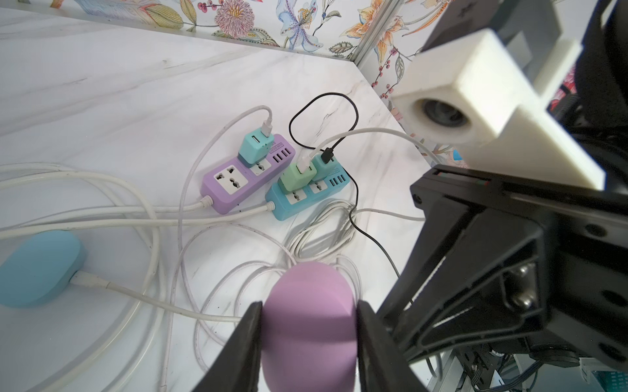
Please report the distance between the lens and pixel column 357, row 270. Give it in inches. 13.8in
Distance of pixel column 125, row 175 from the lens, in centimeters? 26.9cm
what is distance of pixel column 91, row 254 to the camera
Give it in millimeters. 219mm
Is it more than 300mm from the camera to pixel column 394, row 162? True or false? true
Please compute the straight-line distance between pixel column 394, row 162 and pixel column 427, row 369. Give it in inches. 16.1in
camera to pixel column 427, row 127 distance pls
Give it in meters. 0.093m
